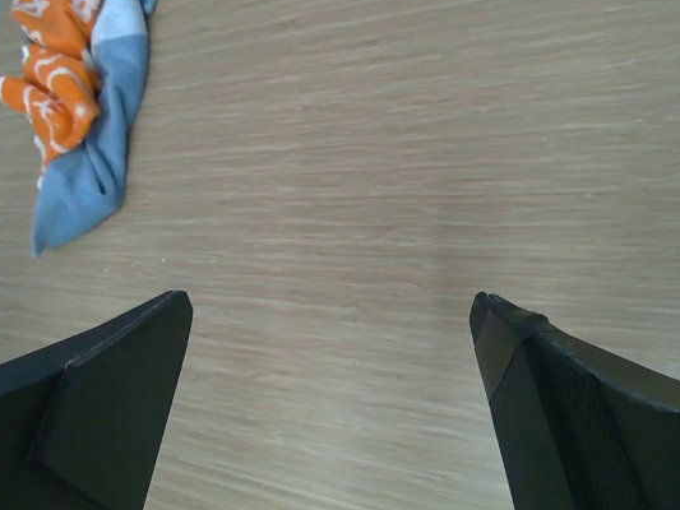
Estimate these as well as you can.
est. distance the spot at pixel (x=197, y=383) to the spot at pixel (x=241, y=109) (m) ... 0.260
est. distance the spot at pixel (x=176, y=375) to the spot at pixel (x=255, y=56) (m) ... 0.401
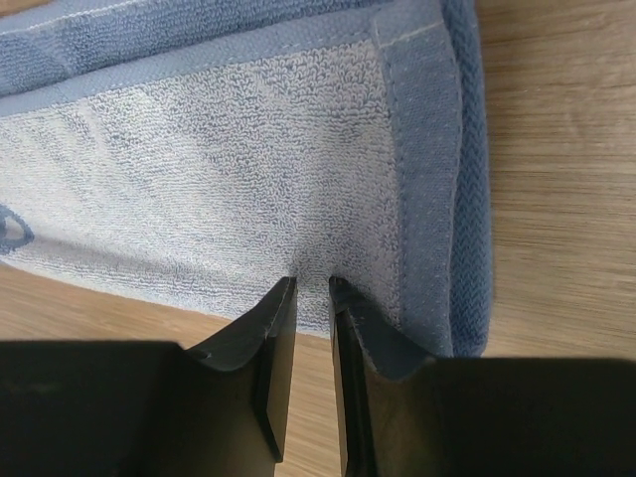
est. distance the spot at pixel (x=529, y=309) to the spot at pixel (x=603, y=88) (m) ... 0.068
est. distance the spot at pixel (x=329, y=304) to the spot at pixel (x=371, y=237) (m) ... 0.035
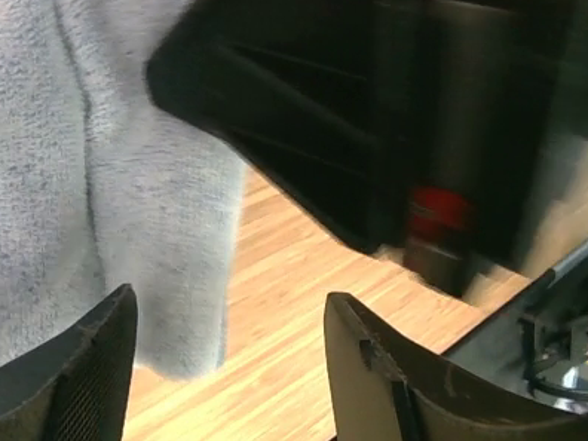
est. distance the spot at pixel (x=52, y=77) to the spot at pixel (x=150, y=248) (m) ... 0.056
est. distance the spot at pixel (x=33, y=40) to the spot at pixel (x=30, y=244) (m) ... 0.058
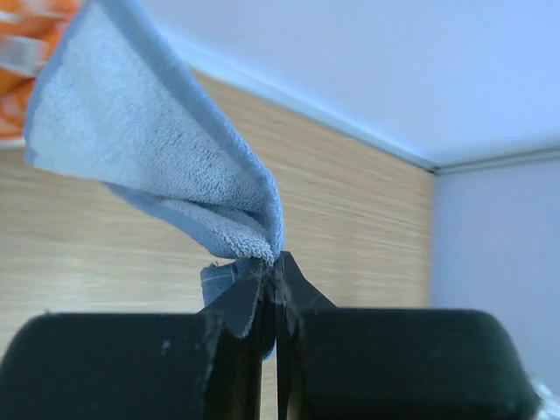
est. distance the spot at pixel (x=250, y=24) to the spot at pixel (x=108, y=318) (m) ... 0.489
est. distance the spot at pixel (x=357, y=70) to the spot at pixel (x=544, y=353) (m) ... 0.700
